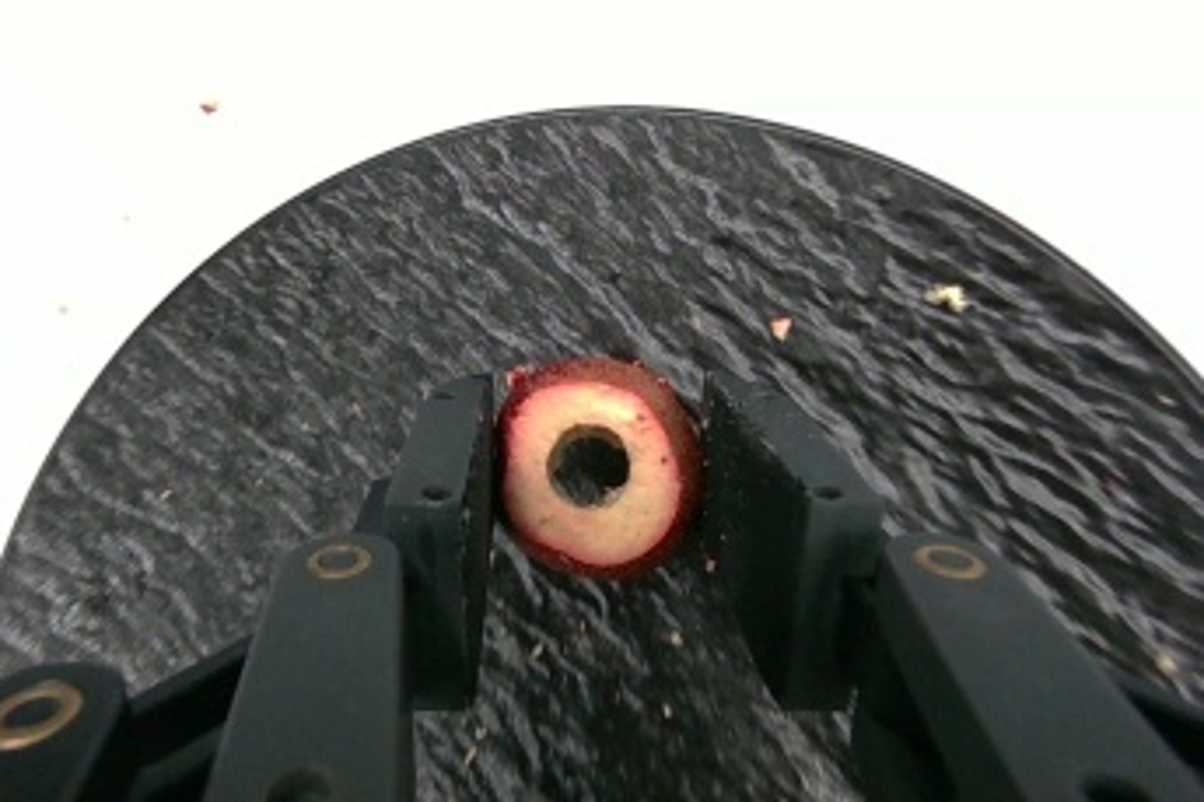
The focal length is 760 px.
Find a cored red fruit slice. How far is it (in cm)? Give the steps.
Pixel: (600, 450)
Edges: (595, 357), (606, 574)
Apparent size = √((606 − 595)² + (574 − 357)²) = 217 px
Physical size ≈ 2.7 cm
Distance from the camera = focal length × physical size ÷ apparent size = 760 × 2.7 ÷ 217 = 9.5 cm
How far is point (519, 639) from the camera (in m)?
0.128
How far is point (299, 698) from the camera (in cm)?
5.1
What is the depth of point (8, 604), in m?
0.130
